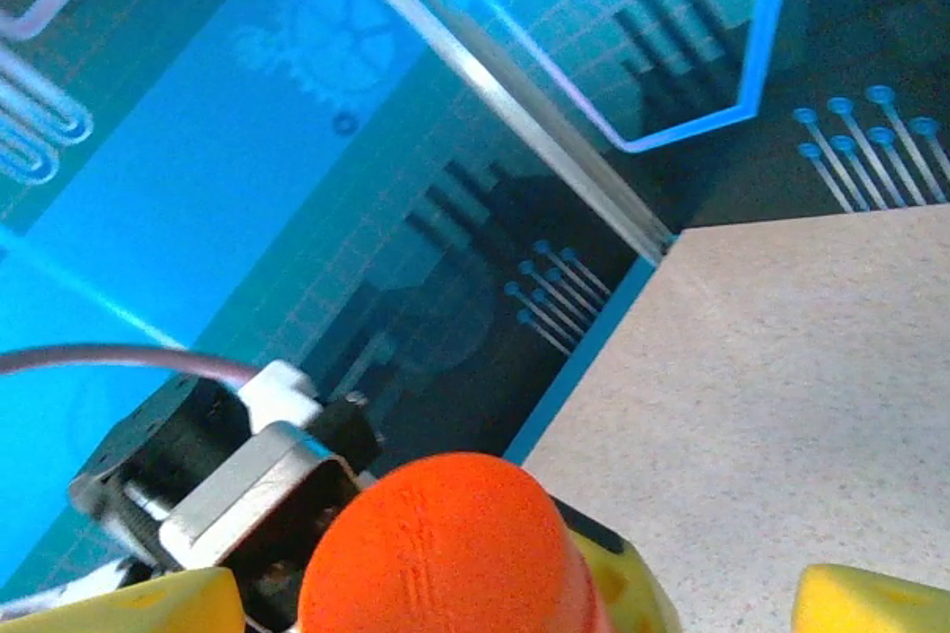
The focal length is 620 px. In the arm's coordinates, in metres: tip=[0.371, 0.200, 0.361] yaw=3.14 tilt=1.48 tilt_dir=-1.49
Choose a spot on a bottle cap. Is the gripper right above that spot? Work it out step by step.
Bottle cap: at (441, 566)
Where the gripper would land: (533, 609)
Error right in the image ≈ -0.012 m
Error up in the image ≈ 0.009 m
Image right, in the arm's axes = (cos(yaw), sin(yaw)) = (cos(3.14), sin(3.14)) = (-1.000, 0.002)
Image up, in the arm's axes = (-sin(yaw), cos(yaw)) = (-0.002, -1.000)
Move = error right × image right + error up × image up = -0.012 × (-1.000, 0.002) + 0.009 × (-0.002, -1.000) = (0.012, -0.009) m
Target = tip + move = (0.371, 0.200) + (0.012, -0.009) = (0.383, 0.191) m
Distance to move = √(0.012² + (-0.009)²) = 0.015 m
Lined up (within 0.02 m)? 0.015 < 0.02, so yes
